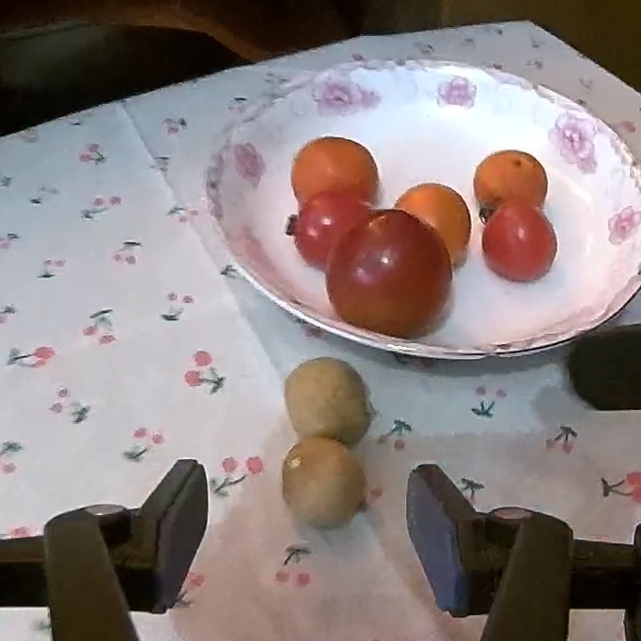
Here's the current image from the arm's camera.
The small brown round fruit seen at 326,483 is approximately 3 cm in width.
